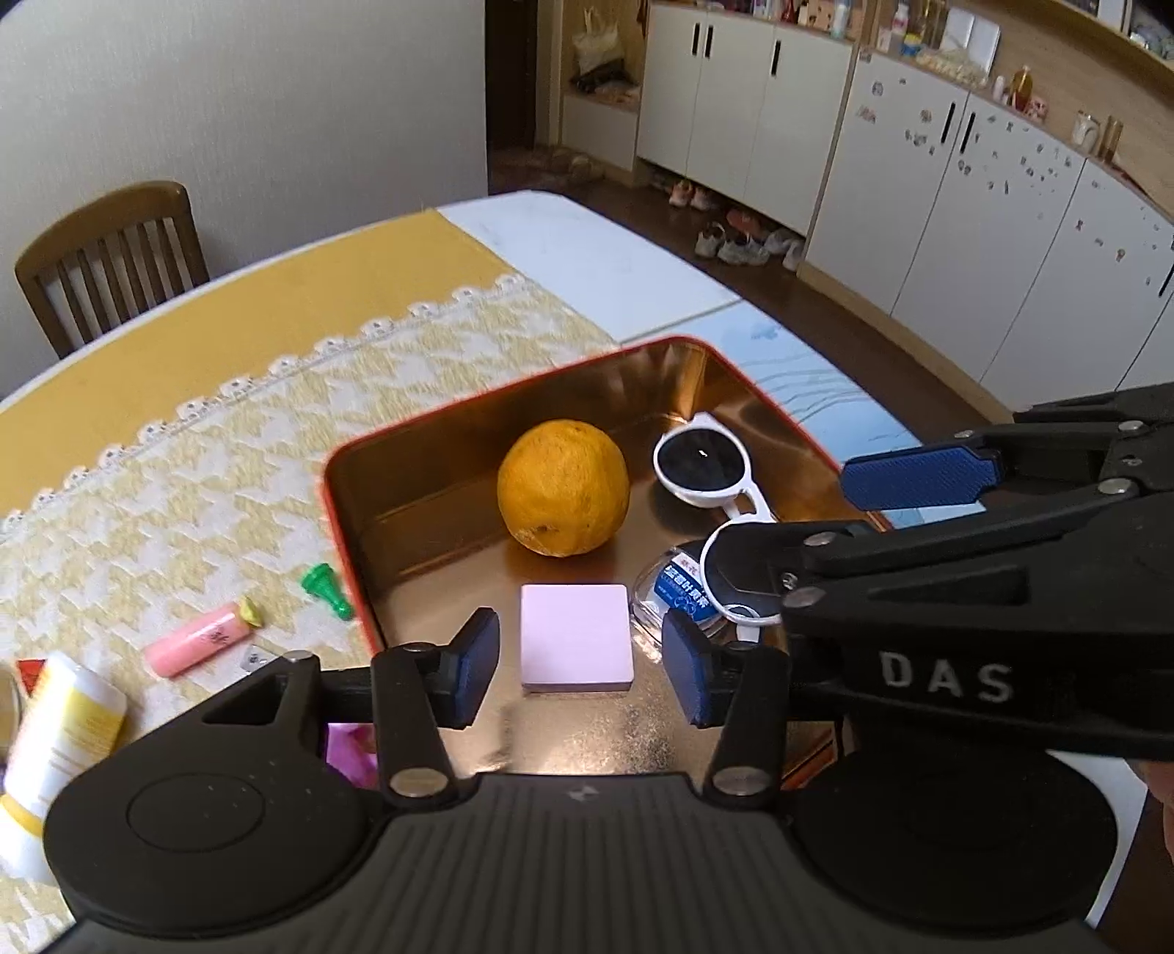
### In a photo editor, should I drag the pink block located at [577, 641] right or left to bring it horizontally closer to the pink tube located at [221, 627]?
left

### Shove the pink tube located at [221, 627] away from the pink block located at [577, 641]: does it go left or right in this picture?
left

